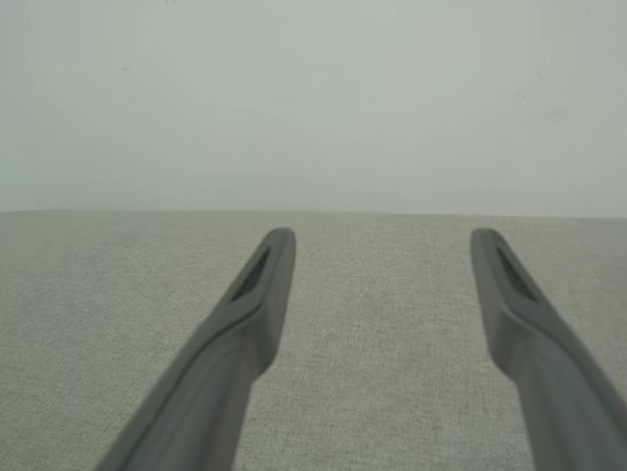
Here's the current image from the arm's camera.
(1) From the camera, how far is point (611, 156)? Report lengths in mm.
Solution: 568 mm
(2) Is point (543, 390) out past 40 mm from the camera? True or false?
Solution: true
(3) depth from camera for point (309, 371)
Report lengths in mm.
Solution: 289 mm
